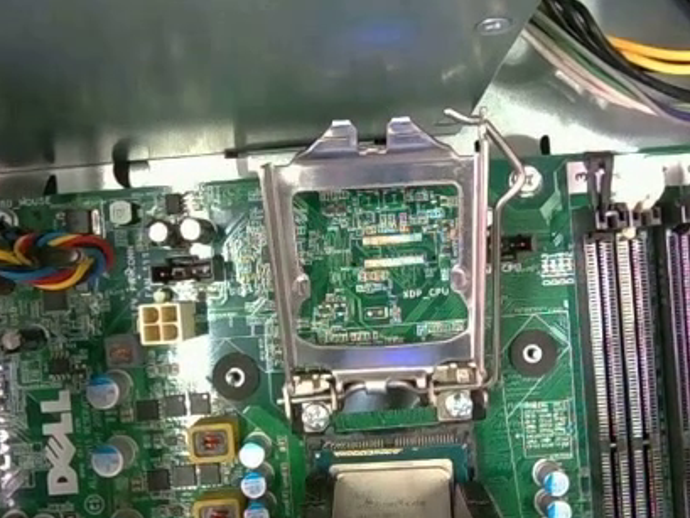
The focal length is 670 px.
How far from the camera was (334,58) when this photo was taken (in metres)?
0.114

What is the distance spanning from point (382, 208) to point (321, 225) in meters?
0.016

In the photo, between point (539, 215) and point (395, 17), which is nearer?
point (395, 17)

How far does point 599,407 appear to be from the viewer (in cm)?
16.6

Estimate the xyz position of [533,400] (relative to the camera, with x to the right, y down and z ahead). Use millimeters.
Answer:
(49, 36, 168)

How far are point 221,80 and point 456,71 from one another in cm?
4.3

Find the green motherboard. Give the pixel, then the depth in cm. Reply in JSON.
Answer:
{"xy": [172, 383], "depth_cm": 17.2}

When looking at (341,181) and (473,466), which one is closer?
(341,181)

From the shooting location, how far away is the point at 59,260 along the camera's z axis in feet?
0.555

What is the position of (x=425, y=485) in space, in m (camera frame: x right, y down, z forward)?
(0.020, 0.055, 0.161)

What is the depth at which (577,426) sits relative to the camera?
168mm

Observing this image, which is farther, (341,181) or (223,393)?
(223,393)

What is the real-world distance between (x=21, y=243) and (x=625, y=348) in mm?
146

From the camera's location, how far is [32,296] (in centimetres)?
17.4

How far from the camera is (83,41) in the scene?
98 mm

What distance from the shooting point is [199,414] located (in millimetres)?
171

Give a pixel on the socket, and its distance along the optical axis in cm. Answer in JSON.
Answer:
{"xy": [390, 441], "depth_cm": 16.5}

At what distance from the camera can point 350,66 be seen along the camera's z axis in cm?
11.8

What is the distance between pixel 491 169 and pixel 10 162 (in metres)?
0.122
